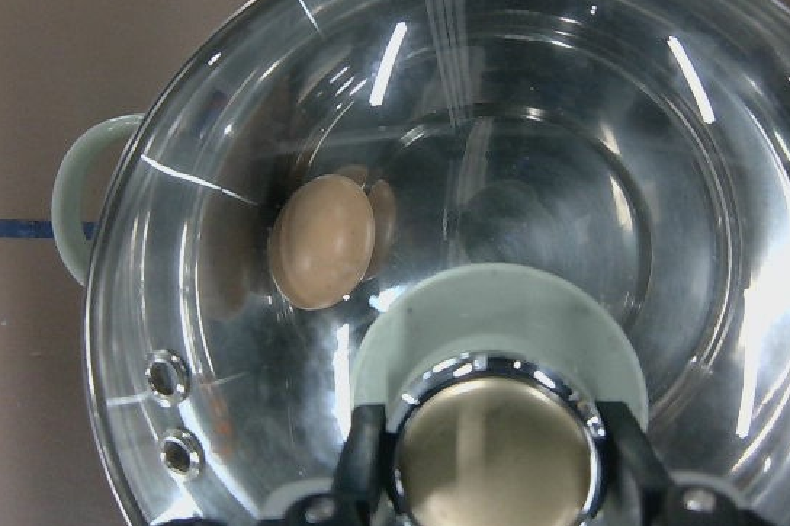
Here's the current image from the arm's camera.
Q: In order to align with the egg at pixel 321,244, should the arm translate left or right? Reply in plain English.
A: The egg at pixel 321,244 lies to the gripper's left.
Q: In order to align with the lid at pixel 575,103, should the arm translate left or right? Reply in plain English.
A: The lid at pixel 575,103 lies to the gripper's right.
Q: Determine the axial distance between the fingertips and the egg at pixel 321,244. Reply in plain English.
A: In the pointing direction, the distance still to close between the jaws and the egg at pixel 321,244 is 11.2 cm.
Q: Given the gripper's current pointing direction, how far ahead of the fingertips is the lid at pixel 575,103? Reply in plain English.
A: Along the tool axis, the lid at pixel 575,103 sits beyond the tool tip by 12.2 cm.
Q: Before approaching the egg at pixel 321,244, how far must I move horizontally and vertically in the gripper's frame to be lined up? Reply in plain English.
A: Aligning the claw with the egg at pixel 321,244 in the gripper's frame takes 5.9 cm left and 3.0 cm up.
